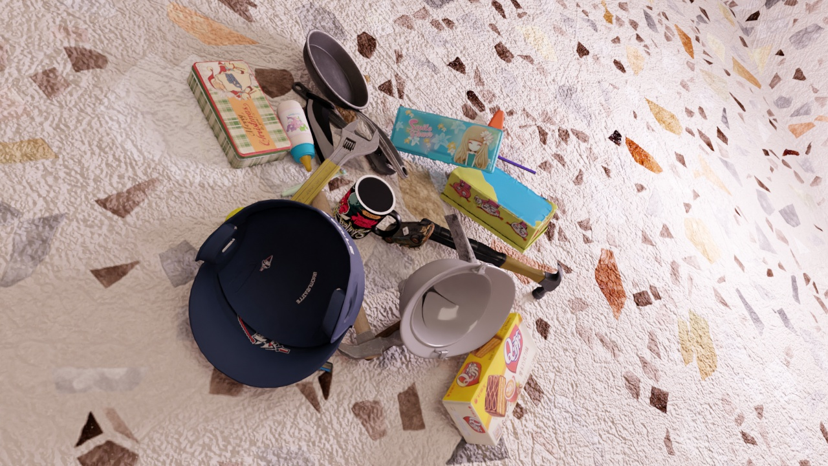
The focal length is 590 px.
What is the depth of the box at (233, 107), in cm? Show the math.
Edges: (213, 61), (264, 163)
Physical size ~ 20.7 cm
Apparent size = sqrt((264 - 213)**2 + (163 - 61)**2) = 114 px
Depth = focal length * physical size / apparent size = 590 * 20.7 / 114 = 107.1 cm
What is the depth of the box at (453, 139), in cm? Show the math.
Edges: (392, 127), (498, 151)
Physical size ~ 23.3 cm
Apparent size = sqrt((498 - 392)**2 + (151 - 127)**2) = 109 px
Depth = focal length * physical size / apparent size = 590 * 23.3 / 109 = 126.1 cm
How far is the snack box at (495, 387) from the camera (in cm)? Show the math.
Edges: (520, 314), (462, 437)
Physical size ~ 24.5 cm
Apparent size = sqrt((520 - 462)**2 + (437 - 314)**2) = 136 px
Depth = focal length * physical size / apparent size = 590 * 24.5 / 136 = 106.3 cm
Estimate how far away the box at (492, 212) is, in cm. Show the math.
Edges: (451, 171), (544, 231)
Physical size ~ 23.6 cm
Apparent size = sqrt((544 - 451)**2 + (231 - 171)**2) = 111 px
Depth = focal length * physical size / apparent size = 590 * 23.6 / 111 = 125.4 cm
